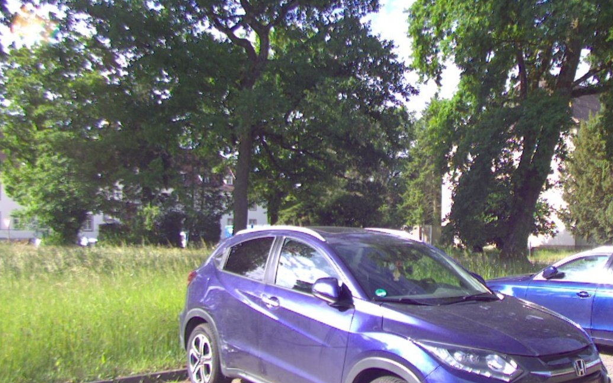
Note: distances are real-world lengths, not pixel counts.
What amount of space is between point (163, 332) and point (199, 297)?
5.04 ft

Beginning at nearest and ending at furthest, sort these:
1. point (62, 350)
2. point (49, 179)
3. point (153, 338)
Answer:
point (62, 350), point (153, 338), point (49, 179)

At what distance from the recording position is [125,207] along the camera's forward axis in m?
46.6

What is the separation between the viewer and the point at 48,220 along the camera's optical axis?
48236mm

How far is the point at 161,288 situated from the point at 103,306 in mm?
1295

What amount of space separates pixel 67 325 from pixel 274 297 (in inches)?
135

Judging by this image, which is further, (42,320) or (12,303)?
(12,303)

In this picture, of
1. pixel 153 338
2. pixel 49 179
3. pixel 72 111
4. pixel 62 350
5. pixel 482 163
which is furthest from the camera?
pixel 72 111

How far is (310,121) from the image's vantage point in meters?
29.3

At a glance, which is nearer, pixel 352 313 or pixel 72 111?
pixel 352 313

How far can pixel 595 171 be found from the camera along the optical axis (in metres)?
40.6

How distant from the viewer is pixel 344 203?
3007cm

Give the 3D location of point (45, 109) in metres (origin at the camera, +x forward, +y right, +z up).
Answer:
(45.05, -18.17, 5.44)

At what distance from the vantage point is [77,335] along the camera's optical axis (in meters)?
6.61

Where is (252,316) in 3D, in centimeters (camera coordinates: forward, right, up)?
(495, -44, -101)

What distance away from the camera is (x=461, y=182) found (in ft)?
84.1

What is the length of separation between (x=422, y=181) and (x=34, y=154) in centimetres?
3921

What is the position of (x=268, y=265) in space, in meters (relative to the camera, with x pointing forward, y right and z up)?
(5.13, -0.32, -0.62)

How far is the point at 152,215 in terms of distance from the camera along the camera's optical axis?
1666 inches

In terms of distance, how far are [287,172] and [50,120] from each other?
2355 centimetres

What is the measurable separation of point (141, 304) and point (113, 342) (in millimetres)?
735

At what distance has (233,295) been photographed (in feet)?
17.5

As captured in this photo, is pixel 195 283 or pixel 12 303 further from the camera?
pixel 12 303
